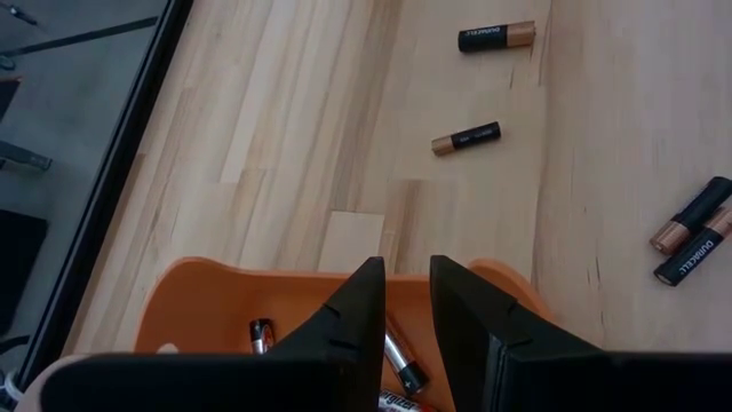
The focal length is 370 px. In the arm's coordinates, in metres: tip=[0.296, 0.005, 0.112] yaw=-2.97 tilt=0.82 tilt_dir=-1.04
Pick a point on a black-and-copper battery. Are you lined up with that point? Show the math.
Black-and-copper battery: at (684, 223)
Where the gripper would land, going straight down: (460, 318)
Gap right in the image ~ 0.111 m
Gap up in the image ~ 0.036 m
Image right, in the arm's axes = (cos(yaw), sin(yaw)) = (cos(-2.97), sin(-2.97)) = (-0.985, -0.171)
Image up, in the arm's axes = (-sin(yaw), cos(yaw)) = (0.171, -0.985)
Move = gap right * image right + gap up * image up = 0.111 * (-0.985, -0.171) + 0.036 * (0.171, -0.985) = (-0.103, -0.054) m
New position = tip + move = (0.296, 0.005) + (-0.103, -0.054) = (0.193, -0.049) m
Length of the move = sqrt((-0.103)**2 + (-0.054)**2) = 0.116 m
Lined up (within 0.02 m)? 0.116 >= 0.02, so no
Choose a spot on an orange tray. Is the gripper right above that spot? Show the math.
Orange tray: at (212, 295)
Where the gripper would land, going straight down: (460, 318)
Gap right in the image ~ -0.138 m
Gap up in the image ~ 0.014 m
Image right, in the arm's axes = (cos(yaw), sin(yaw)) = (cos(-2.97), sin(-2.97)) = (-0.985, -0.171)
Image up, in the arm's axes = (-sin(yaw), cos(yaw)) = (0.171, -0.985)
Move = gap right * image right + gap up * image up = -0.138 * (-0.985, -0.171) + 0.014 * (0.171, -0.985) = (0.138, 0.010) m
New position = tip + move = (0.296, 0.005) + (0.138, 0.010) = (0.434, 0.015) m
Length of the move = sqrt(0.138**2 + 0.010**2) = 0.138 m
Lined up (within 0.02 m)? 0.138 >= 0.02, so no
